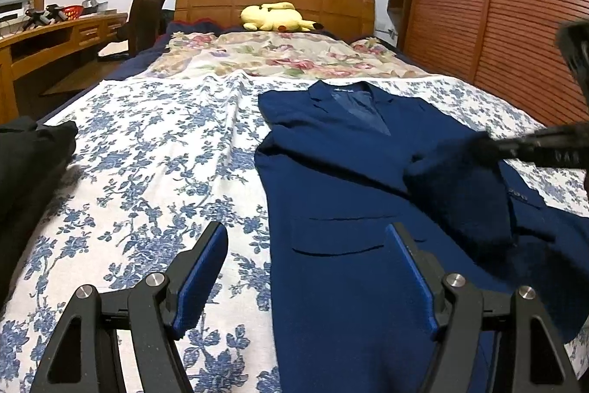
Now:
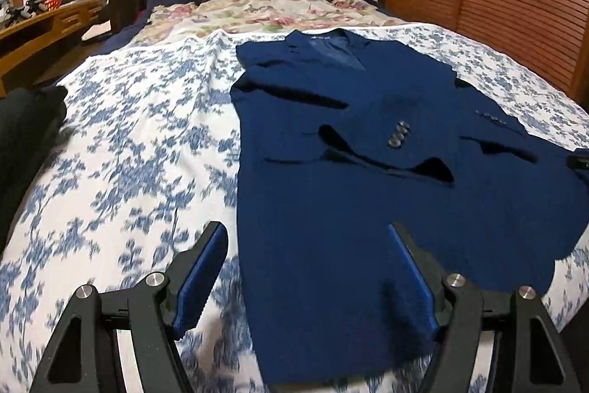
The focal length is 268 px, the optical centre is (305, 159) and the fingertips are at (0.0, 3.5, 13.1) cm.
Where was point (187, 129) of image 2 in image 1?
[209, 198]
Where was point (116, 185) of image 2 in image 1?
[133, 260]
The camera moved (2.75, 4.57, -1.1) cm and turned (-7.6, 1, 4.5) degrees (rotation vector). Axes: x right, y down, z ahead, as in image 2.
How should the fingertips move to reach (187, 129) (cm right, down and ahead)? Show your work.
In image 1: (209, 198)
Lens distortion: too large to triangulate
Depth by eye ≈ 26.9 cm
Right of the camera ≈ -12.7 cm
Down from the camera ≈ -3.2 cm
From the fingertips = (right, down, depth) - fingertips = (-12.7, -3.2, 26.9) - (0.0, 3.5, 13.1) = (-12.7, -6.7, 13.8) cm
Between the fingers? no
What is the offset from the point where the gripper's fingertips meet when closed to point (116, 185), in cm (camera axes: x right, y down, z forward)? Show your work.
In image 1: (133, 260)
Lens distortion: too large to triangulate
Depth by eye ≈ 19.4 cm
Right of the camera ≈ -16.7 cm
Down from the camera ≈ 2.3 cm
From the fingertips = (right, down, depth) - fingertips = (-16.7, 2.3, 19.4) - (0.0, 3.5, 13.1) = (-16.7, -1.2, 6.3) cm
Between the fingers? no
